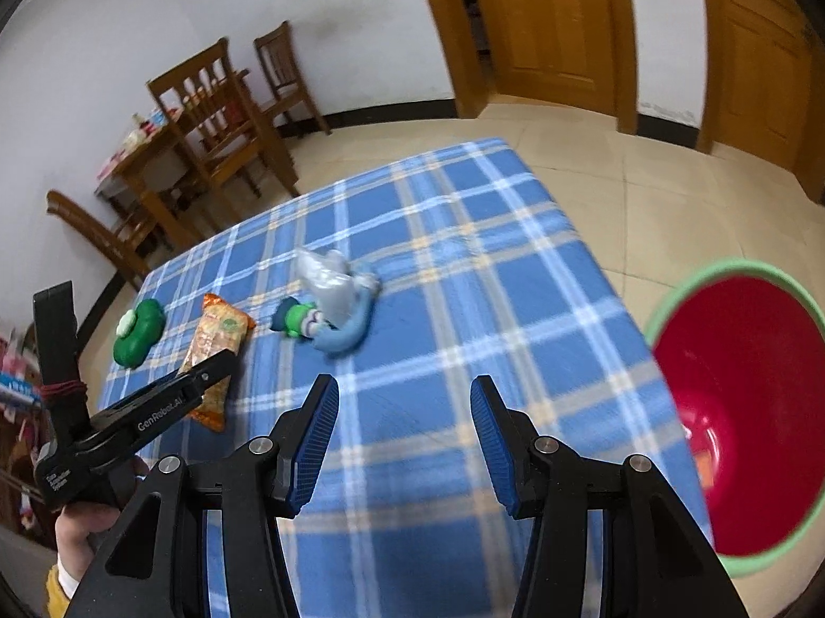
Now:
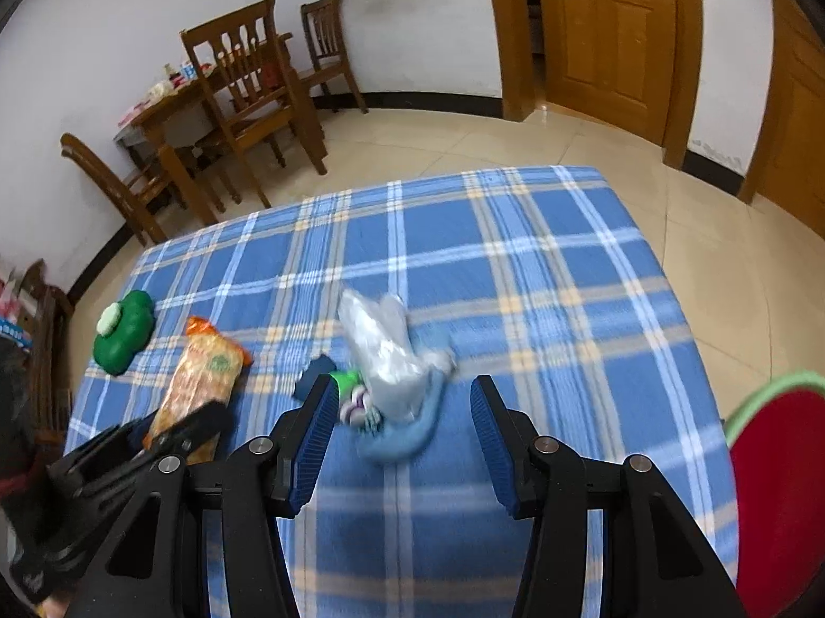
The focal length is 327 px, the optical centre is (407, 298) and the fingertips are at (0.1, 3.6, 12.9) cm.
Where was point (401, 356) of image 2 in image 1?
[334, 274]
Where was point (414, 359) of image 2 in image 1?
[344, 276]
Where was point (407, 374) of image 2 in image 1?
[337, 282]
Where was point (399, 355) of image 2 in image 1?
[333, 274]
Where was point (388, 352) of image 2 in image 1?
[325, 274]
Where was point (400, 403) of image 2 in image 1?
[340, 312]
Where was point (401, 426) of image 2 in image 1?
[343, 328]
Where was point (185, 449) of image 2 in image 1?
[203, 379]
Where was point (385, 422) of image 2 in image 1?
[333, 329]
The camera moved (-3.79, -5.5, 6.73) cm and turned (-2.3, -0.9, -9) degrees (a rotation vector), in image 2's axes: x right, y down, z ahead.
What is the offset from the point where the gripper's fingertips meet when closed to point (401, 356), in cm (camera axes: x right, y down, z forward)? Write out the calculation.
Match in image 1: (334, 274)
Lens distortion: small
Without the rotation = (334, 274) rotated by (2.3, 0.9, 9) degrees = (345, 250)
Parallax in y = 250 - 356 = -106 px
Pixels from centre = 250 - 298 = -48 px
Depth = (focal length × move down - pixels from centre × move ahead) / parallax = (327 × (-5.5) - (-48) × 6.73) / (-106) = (-1798.5 - (-323.04)) / (-106) = -1475.46 / (-106) = 13.9 cm
Right of the camera = (x - centre x) × depth / focal length = (401 - 407) × 13.9 / 327 = -0.3 cm
Down from the camera = (y - centre y) × depth / focal length = (356 - 298) × 13.9 / 327 = 2.5 cm
Offset = (right, down, depth) - fingertips = (-0.3, 2.5, 13.9) - (0.1, 3.6, 12.9) = (-0.4, -1.1, 1.0) cm
If I closed now, would that point be between the fingertips? maybe
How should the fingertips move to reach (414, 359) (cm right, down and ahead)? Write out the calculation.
Match in image 1: (344, 276)
Lens distortion: small
Without the rotation = (344, 276) rotated by (2.3, 0.9, 9) degrees = (354, 254)
Parallax in y = 254 - 359 = -105 px
Pixels from centre = 254 - 298 = -44 px
Depth = (focal length × move down - pixels from centre × move ahead) / parallax = (327 × (-5.5) - (-44) × 6.73) / (-105) = (-1798.5 - (-296.12)) / (-105) = -1502.38 / (-105) = 14.3 cm
Right of the camera = (x - centre x) × depth / focal length = (414 - 407) × 14.3 / 327 = 0.3 cm
Down from the camera = (y - centre y) × depth / focal length = (359 - 298) × 14.3 / 327 = 2.7 cm
Offset = (right, down, depth) - fingertips = (0.3, 2.7, 14.3) - (0.1, 3.6, 12.9) = (0.2, -0.9, 1.4) cm
If I closed now, would that point be between the fingertips? no
